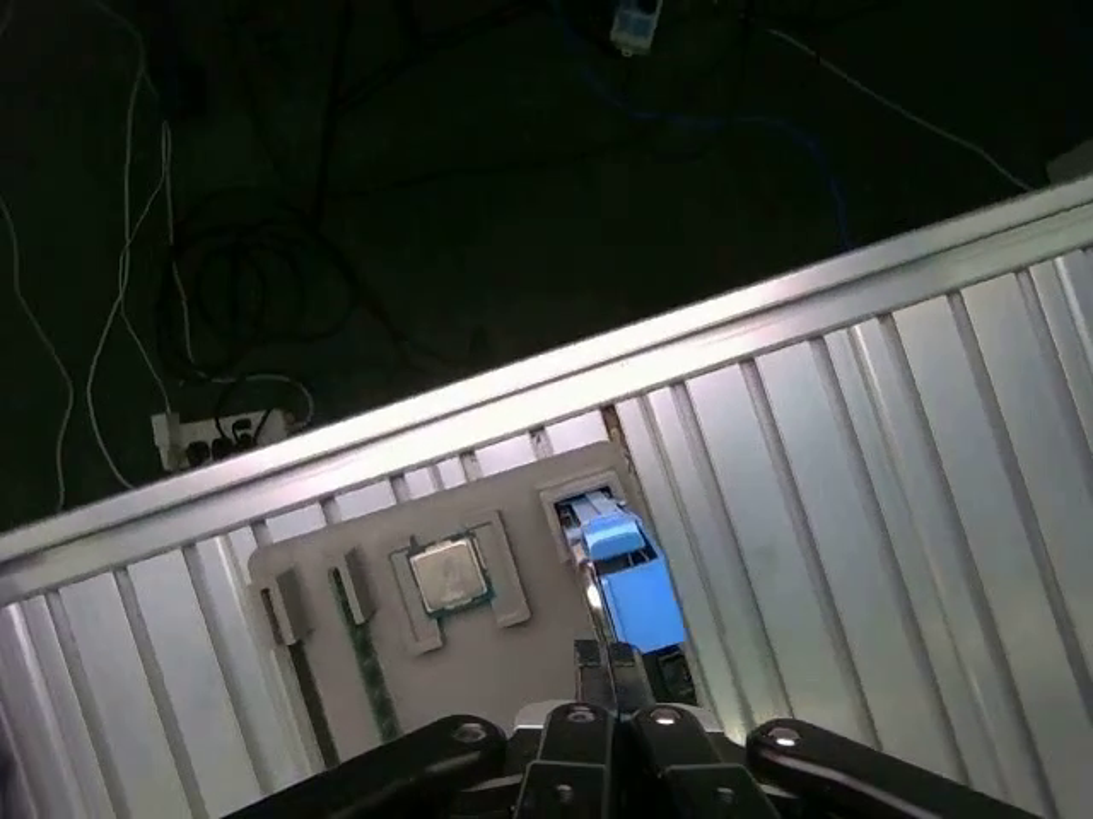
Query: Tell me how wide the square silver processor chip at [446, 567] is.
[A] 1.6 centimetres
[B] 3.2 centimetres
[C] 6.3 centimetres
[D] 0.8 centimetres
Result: B
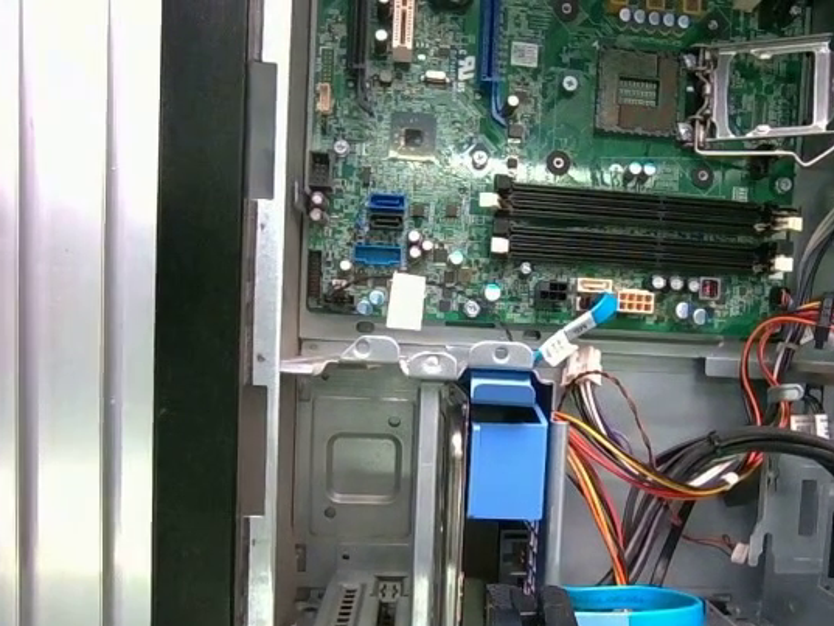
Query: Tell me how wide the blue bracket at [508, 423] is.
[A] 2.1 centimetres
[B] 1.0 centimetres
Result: A
